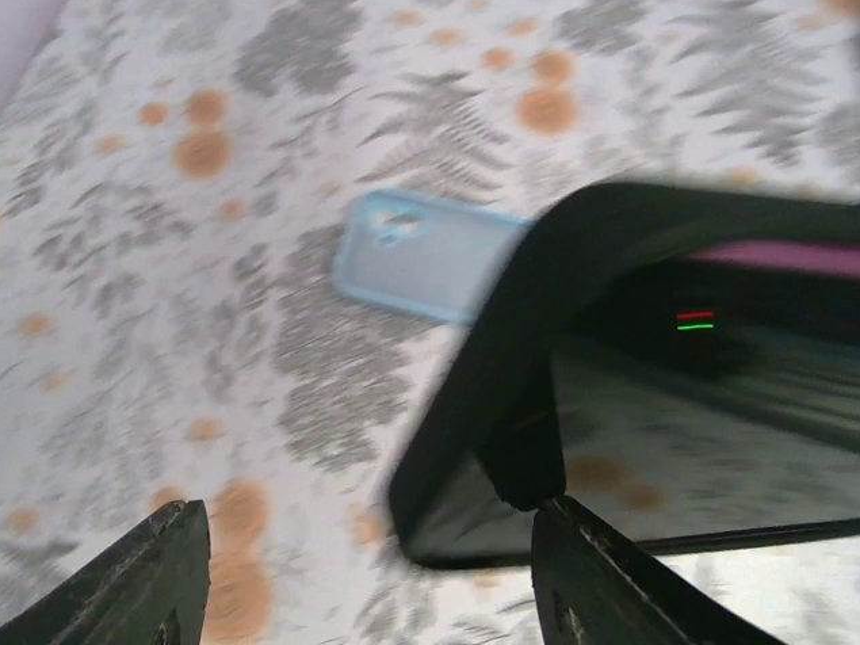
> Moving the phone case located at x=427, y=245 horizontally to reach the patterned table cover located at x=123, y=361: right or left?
left
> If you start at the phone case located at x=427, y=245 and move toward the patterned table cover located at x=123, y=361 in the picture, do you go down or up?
down
